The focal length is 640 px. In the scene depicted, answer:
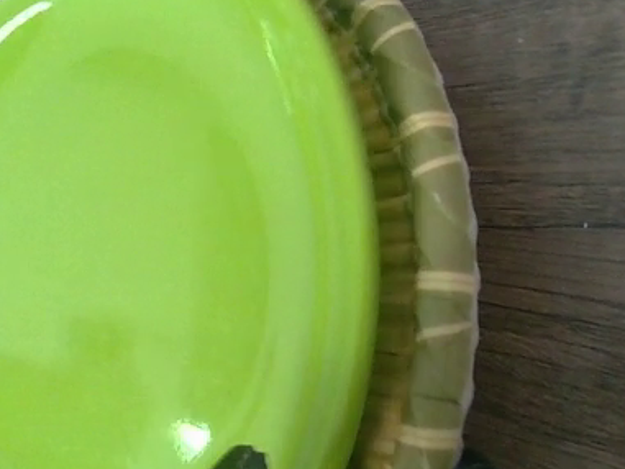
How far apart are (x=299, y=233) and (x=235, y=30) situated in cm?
3.9

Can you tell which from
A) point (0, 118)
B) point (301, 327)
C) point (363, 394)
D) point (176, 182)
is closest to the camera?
point (363, 394)

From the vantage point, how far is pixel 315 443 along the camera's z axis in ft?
0.294

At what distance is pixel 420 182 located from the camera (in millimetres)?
86

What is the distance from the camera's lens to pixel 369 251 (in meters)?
0.087

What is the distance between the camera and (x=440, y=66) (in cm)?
11.9

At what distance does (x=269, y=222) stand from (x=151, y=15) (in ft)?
0.171

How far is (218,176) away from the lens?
5.03 inches

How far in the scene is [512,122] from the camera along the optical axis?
10.8cm

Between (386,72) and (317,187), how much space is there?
0.063ft

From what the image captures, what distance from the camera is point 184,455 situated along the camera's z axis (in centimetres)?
12.9

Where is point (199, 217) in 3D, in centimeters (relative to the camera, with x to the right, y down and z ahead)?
(-2.3, -0.3, 13.1)

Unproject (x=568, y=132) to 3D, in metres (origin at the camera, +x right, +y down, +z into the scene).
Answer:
(0.042, -0.017, 0.102)

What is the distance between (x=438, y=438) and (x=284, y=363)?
0.039 metres

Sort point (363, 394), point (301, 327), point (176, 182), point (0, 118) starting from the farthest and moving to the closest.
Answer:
point (0, 118) → point (176, 182) → point (301, 327) → point (363, 394)

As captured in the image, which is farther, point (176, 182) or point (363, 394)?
point (176, 182)

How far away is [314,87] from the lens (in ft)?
0.304

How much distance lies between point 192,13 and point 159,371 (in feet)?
0.238

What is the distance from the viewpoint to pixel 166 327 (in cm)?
13.5

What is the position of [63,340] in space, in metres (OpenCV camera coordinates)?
(-0.059, 0.025, 0.153)

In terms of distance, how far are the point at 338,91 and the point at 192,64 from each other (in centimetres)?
5.0

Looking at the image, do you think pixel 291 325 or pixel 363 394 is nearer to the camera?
pixel 363 394

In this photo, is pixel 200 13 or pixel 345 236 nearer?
pixel 345 236
